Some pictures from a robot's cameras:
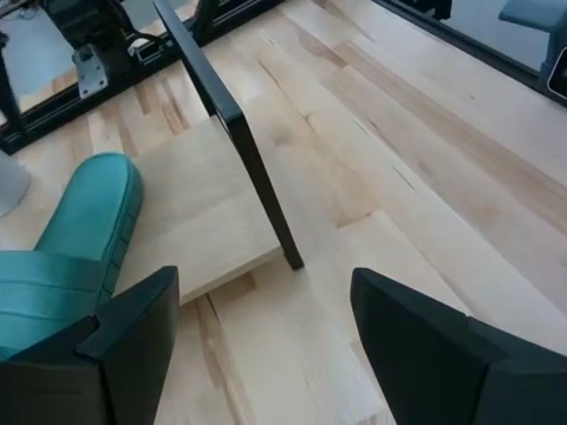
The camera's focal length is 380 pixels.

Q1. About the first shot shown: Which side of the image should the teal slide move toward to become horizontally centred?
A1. right

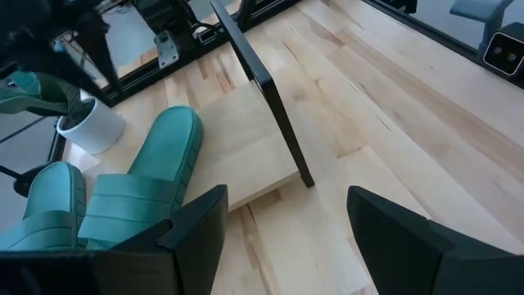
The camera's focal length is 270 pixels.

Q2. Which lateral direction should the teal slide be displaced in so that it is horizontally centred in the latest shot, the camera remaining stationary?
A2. right

